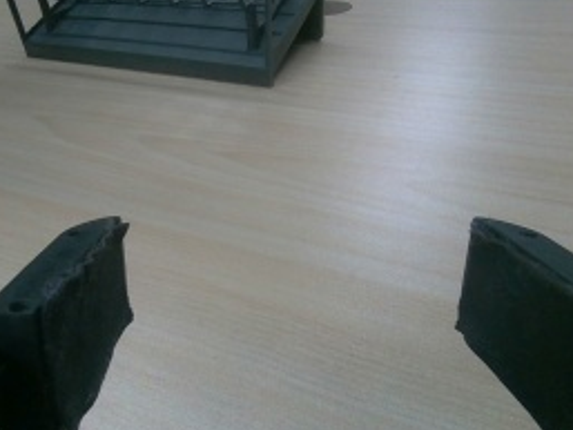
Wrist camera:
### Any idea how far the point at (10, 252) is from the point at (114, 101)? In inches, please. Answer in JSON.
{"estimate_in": 5.7}

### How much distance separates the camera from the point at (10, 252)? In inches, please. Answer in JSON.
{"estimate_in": 7.9}

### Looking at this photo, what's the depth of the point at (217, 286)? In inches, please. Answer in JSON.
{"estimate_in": 7.2}

